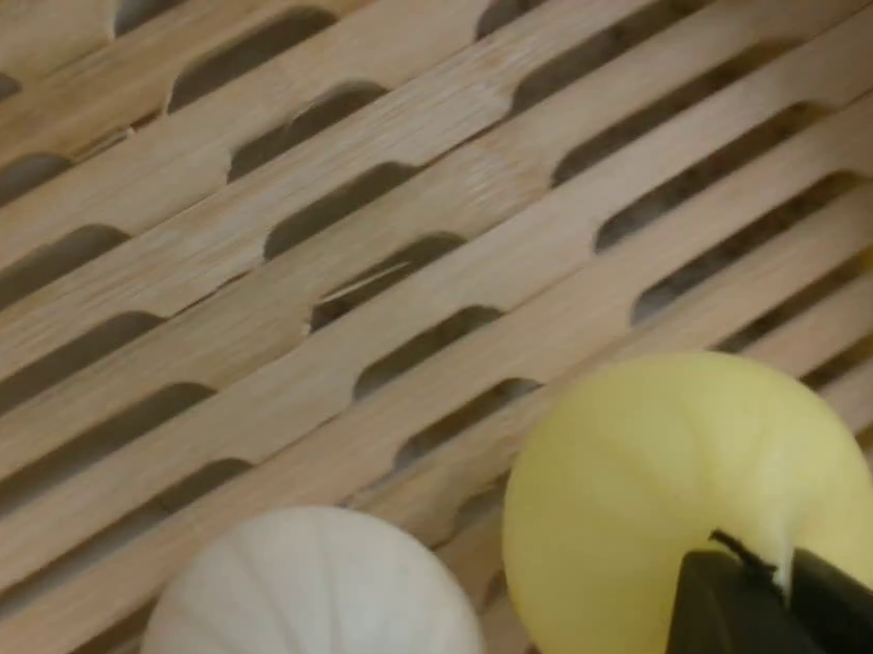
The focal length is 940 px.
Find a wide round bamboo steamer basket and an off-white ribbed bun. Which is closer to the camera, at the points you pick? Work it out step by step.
Wide round bamboo steamer basket: pixel (228, 314), depth ≈ 15.8 cm
Off-white ribbed bun: pixel (312, 627), depth ≈ 12.4 cm
Comparison: 12.4 < 15.8
Closer to the camera: off-white ribbed bun
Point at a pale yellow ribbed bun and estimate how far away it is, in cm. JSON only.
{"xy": [646, 501], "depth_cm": 12.3}
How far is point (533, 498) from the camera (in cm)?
13.6
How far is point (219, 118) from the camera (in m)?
0.158
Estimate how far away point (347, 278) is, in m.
0.160
